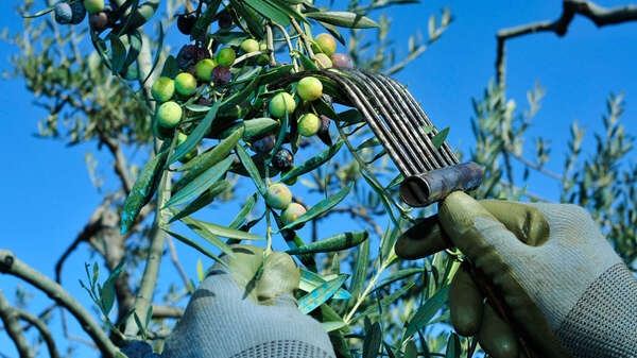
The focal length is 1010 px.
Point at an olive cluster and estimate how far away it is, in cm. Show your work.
Location: (285, 204)
Edges: (271, 185), (302, 226)
Size in the image = √((302 − 271)² + (226 − 185)²) = 51 px
True size ≈ 3.3 cm
Distance from the camera = focal length × true size ÷ size in the image = 1010 × 3.3 ÷ 51 = 65.4 cm
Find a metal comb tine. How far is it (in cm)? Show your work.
Location: (372, 122)
Edges: (326, 71), (412, 174)
Size in the image = √((412 − 326)² + (174 − 71)²) = 134 px
True size ≈ 8.5 cm
Distance from the camera = focal length × true size ÷ size in the image = 1010 × 8.5 ÷ 134 = 64.1 cm
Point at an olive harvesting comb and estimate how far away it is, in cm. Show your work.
Location: (406, 135)
Edges: (342, 69), (454, 190)
Size in the image = √((454 − 342)² + (190 − 69)²) = 165 px
True size ≈ 10.6 cm
Distance from the camera = focal length × true size ÷ size in the image = 1010 × 10.6 ÷ 165 = 64.9 cm
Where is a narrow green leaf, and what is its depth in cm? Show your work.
Location: (332, 243)
Edges: (288, 253), (368, 235)
Size in the image = √((368 − 288)² + (253 − 235)²) = 82 px
True size ≈ 5.5 cm
Distance from the camera = focal length × true size ÷ size in the image = 1010 × 5.5 ÷ 82 = 67.7 cm
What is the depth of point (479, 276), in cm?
64.5
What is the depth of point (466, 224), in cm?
63.4
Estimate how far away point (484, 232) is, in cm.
63.1
